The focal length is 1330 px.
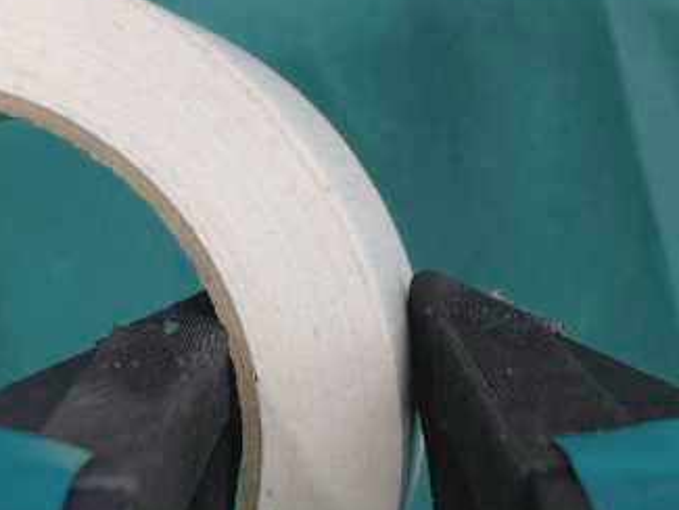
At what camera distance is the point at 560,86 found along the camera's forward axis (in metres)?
0.33

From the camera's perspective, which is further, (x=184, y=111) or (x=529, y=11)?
(x=529, y=11)

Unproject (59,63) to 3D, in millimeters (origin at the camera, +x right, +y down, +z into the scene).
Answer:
(-28, -19, 133)

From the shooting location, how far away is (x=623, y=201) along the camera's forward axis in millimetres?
327

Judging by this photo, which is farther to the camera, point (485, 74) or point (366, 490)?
point (485, 74)

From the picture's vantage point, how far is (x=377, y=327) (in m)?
0.13

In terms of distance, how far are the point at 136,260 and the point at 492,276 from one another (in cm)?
8.9

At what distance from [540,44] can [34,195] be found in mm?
134

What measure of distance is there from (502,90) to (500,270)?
0.04 meters

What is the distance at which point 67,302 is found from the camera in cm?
33.6

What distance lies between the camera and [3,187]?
1.120ft

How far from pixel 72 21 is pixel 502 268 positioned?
0.21 meters

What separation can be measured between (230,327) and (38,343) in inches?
8.42

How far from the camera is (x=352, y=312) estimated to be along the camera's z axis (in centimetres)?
13.4

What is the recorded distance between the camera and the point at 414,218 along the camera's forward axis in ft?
1.09

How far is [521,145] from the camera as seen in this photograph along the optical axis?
1.085 feet

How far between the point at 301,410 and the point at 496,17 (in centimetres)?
21.8

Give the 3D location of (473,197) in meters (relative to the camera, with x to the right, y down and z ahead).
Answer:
(0.033, -0.014, 0.330)

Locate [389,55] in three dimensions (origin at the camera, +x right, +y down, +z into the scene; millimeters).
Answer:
(13, -50, 336)

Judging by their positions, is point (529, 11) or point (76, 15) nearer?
point (76, 15)

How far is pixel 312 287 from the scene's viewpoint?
13.4cm
